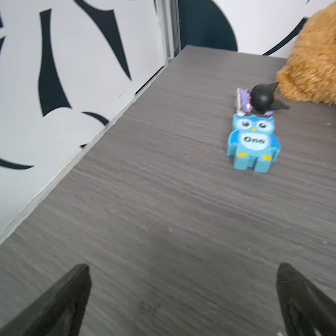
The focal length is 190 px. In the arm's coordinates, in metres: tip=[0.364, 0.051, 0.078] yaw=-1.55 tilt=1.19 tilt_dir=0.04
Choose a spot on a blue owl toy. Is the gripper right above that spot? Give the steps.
Blue owl toy: at (253, 143)
Going straight down, the gripper lands at: (183, 301)
Offset right in the picture ≈ 0.081 m
Offset up in the picture ≈ 0.134 m
Picture right, in the arm's axes = (cos(yaw), sin(yaw)) = (cos(-1.55), sin(-1.55)) = (0.021, -1.000)
Picture up, in the arm's axes = (-sin(yaw), cos(yaw)) = (1.000, 0.021)
Move = offset right * picture right + offset up * picture up = 0.081 * (0.021, -1.000) + 0.134 * (1.000, 0.021) = (0.136, -0.078) m
Target = tip + move = (0.364, 0.051) + (0.136, -0.078) = (0.500, -0.027) m
Distance to move = sqrt(0.136^2 + (-0.078)^2) = 0.157 m
Lined up (within 0.02 m)? 0.157 >= 0.02, so no
